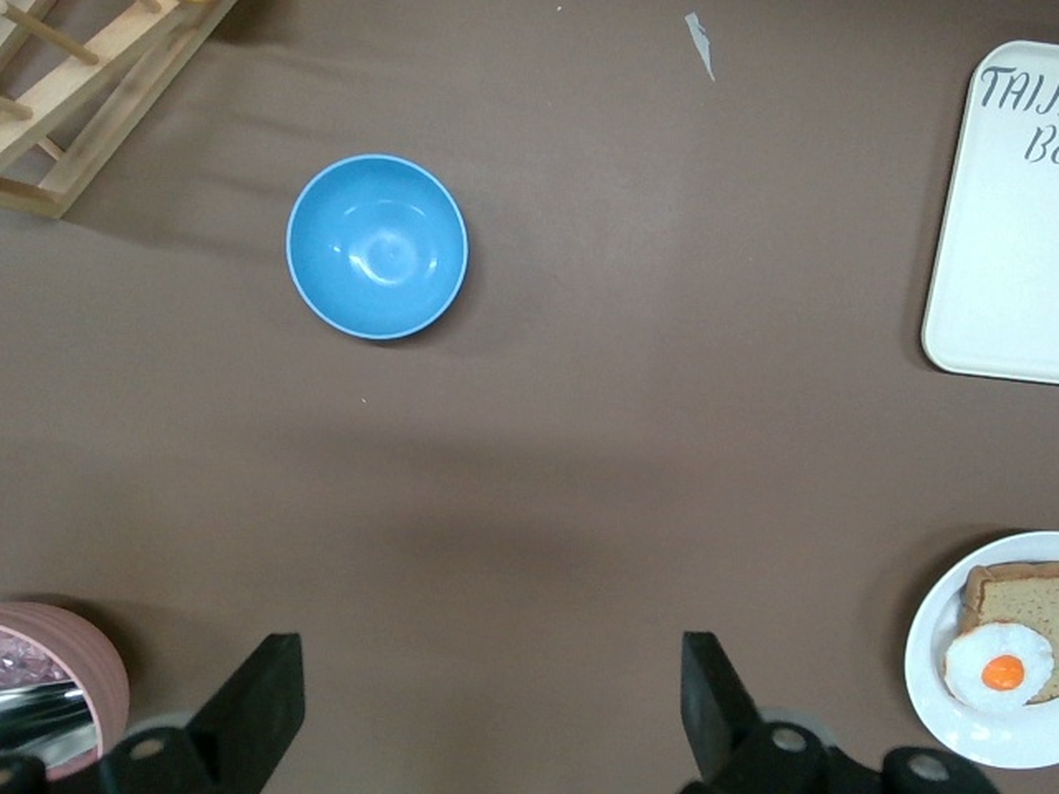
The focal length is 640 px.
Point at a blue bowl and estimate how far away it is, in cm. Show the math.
Pixel: (376, 232)
Edges: (311, 181), (442, 312)
Span in the image = sqrt((442 - 311)^2 + (312 - 181)^2) = 185 px
Actual span ≈ 13.4 cm
Depth = focal length * actual span / span in the image = 640 * 13.4 / 185 = 46.4 cm
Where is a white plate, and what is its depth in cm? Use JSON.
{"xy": [1020, 740], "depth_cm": 58.3}
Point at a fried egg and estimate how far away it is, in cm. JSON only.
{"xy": [998, 665], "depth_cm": 55.1}
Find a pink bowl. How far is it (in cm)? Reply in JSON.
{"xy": [60, 632], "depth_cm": 50.1}
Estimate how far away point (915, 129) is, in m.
0.520
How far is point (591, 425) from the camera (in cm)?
54.8
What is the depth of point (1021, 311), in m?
0.541
